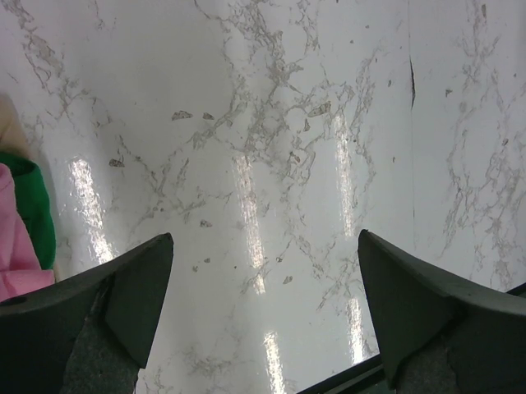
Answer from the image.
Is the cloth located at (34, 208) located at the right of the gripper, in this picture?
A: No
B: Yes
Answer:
A: No
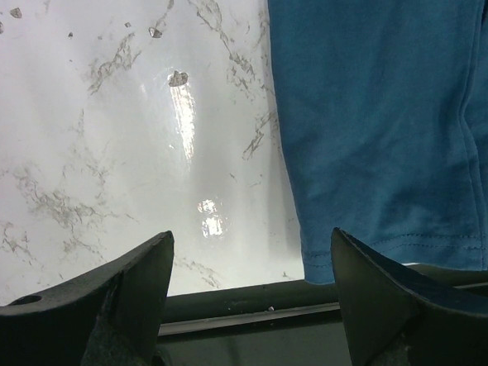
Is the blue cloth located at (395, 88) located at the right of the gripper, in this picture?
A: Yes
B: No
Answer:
A: Yes
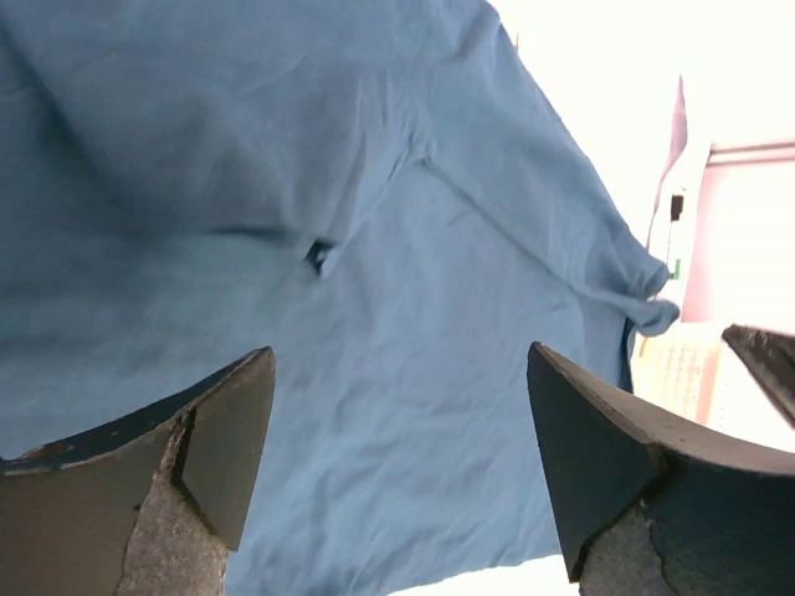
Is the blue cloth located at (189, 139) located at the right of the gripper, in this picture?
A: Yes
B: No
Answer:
B: No
